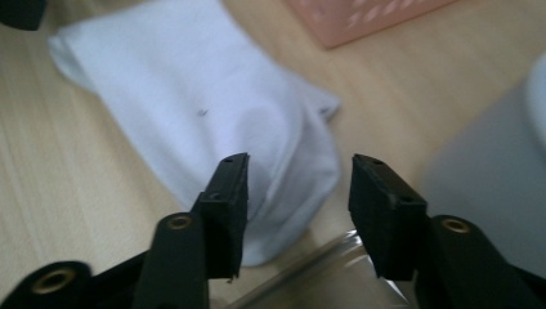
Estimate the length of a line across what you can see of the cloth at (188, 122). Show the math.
True size: about 8.6 cm
Edges: (149, 164), (258, 48)
Size in pixels = sqrt((258 - 149)^2 + (164 - 48)^2) = 159 px
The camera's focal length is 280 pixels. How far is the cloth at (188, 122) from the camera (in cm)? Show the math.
Distance = focal length * true size / size in pixels = 280 * 8.6 / 159 = 15.1 cm
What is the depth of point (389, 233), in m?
0.071
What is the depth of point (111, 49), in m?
0.155
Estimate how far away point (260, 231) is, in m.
0.119
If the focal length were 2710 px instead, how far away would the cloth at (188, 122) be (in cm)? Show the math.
Distance = focal length * true size / size in pixels = 2710 * 8.6 / 159 = 146.6 cm
